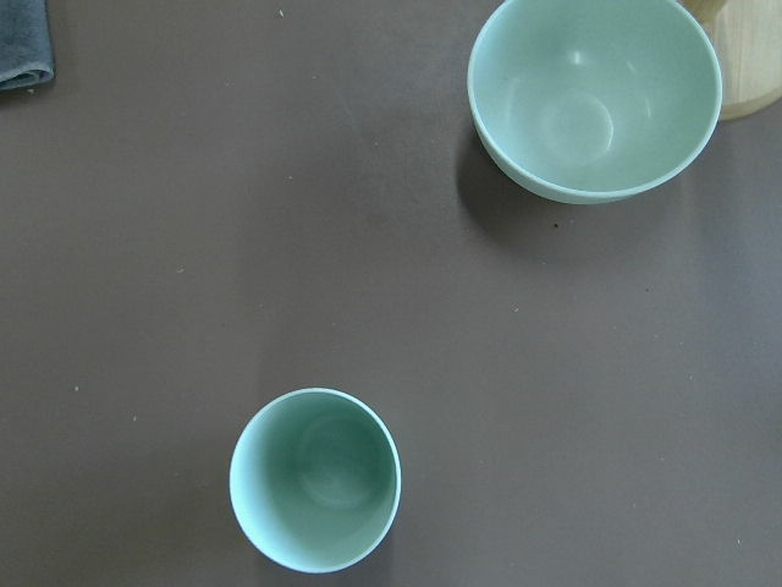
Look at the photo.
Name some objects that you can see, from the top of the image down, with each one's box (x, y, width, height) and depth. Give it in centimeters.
1. light green bowl: [468, 0, 254, 203]; 35.2 cm
2. blue gray cloth: [0, 0, 55, 90]; 37.7 cm
3. light green cup: [230, 388, 171, 186]; 32.6 cm

